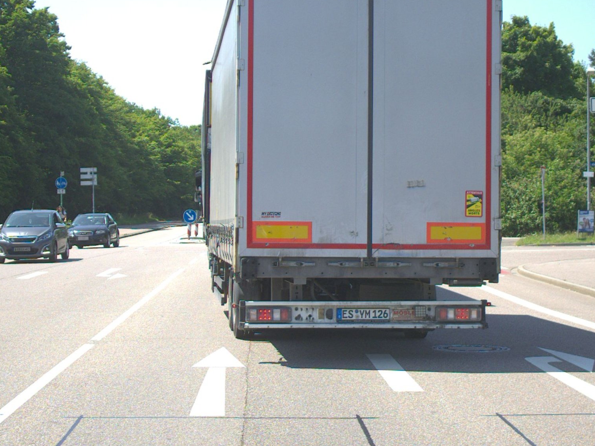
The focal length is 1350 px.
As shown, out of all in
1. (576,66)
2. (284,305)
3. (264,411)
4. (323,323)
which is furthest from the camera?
(576,66)

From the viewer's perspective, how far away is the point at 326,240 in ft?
40.5

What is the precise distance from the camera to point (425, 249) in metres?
12.4

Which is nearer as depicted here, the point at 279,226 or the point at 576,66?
the point at 279,226

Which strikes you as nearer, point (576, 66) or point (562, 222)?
point (562, 222)

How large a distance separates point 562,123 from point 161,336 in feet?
199

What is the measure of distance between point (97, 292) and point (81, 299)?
76.2 inches

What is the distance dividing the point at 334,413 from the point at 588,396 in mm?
2301

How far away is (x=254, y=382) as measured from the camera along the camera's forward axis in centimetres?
1174

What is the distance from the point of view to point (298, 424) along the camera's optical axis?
9376mm

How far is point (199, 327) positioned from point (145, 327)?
2.23ft

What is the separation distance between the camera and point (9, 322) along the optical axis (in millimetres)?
17222

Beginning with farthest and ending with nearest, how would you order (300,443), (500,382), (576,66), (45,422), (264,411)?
(576,66)
(500,382)
(264,411)
(45,422)
(300,443)

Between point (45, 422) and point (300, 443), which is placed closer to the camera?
point (300, 443)

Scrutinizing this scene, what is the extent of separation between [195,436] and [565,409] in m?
2.93

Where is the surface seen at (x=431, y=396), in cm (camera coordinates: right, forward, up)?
(108, 1090, -138)

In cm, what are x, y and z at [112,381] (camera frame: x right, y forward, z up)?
(-158, 1156, -135)

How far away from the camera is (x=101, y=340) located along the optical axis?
1505cm

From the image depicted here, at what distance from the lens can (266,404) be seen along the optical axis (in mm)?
10304

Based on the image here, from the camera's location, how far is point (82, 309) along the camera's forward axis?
1947 centimetres

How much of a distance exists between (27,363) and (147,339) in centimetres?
254

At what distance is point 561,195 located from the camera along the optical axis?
6040 centimetres

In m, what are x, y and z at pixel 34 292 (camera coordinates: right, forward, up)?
(-4.48, 22.92, -1.17)
